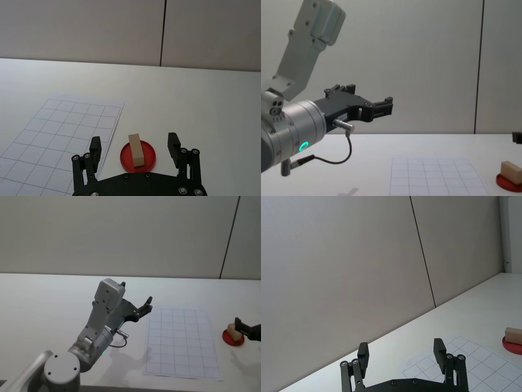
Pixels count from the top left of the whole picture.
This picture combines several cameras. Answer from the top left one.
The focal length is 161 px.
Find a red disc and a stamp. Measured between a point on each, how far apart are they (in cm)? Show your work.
Red disc: pixel (149, 158), depth: about 28.6 cm
Stamp: pixel (135, 150), depth: about 26.6 cm
Difference in the image plane: about 3.3 cm
Depth difference = 28.6 - 26.6 = 2.0 cm
Distance = sqrt(difference in the image plane^2 + depth difference^2) = sqrt(3.3^2 + 2.0^2) = 3.9 cm
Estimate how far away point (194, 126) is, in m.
0.342
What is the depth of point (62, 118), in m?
0.368
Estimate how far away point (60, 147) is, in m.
0.316
